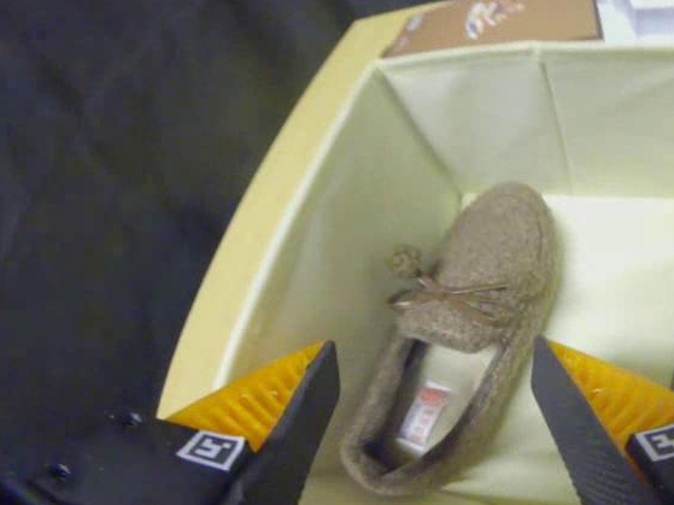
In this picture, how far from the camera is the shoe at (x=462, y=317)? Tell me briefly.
Maybe 197 mm.

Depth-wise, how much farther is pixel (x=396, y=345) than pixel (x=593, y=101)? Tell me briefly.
Roughly 91 mm.

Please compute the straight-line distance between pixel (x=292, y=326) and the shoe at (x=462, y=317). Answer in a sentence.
The distance is about 87 mm.

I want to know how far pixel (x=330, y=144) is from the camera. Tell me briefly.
189 mm.

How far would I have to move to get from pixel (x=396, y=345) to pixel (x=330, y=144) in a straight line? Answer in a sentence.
I get 144 mm.

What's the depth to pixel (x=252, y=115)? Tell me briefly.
Somewhere near 589 mm.

